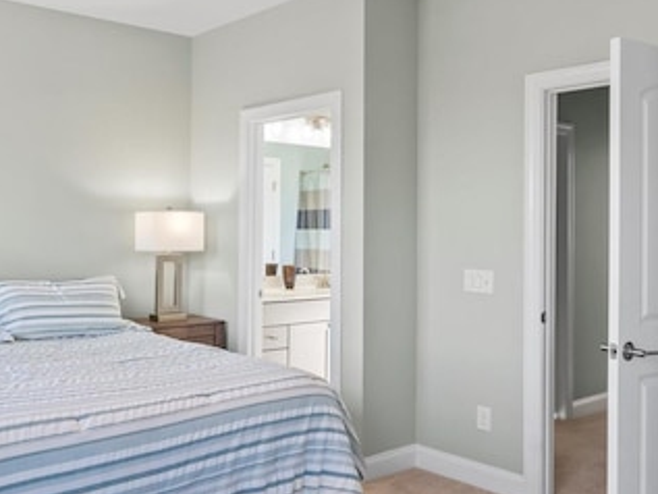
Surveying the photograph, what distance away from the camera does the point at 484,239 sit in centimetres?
394

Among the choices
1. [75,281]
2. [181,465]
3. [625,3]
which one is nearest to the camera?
[181,465]

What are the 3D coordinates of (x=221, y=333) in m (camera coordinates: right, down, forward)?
(-0.70, 0.55, 4.63)

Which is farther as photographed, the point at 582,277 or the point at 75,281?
the point at 582,277

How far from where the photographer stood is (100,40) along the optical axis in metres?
4.49

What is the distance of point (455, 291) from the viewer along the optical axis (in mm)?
4068

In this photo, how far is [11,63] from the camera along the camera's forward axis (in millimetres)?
4048

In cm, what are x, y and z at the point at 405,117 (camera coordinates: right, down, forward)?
(40, -71, 411)

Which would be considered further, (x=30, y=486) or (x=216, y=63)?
(x=216, y=63)

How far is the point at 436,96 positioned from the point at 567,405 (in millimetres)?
2519

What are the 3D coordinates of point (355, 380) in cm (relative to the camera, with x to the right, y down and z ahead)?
(12, 70, 391)

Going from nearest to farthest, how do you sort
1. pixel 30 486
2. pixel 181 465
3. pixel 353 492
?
1. pixel 30 486
2. pixel 181 465
3. pixel 353 492

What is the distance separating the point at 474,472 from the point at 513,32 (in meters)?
2.23

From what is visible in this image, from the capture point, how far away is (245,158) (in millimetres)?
4609

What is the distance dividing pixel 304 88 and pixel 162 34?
129 cm

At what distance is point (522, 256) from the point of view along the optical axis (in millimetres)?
3783

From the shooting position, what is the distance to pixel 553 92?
3.73 m

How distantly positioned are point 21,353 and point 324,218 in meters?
3.30

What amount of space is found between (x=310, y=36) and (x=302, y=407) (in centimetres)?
226

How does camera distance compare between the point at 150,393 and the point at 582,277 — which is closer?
the point at 150,393

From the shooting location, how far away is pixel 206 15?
4516 mm

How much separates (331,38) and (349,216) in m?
0.99

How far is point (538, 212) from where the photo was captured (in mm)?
3730
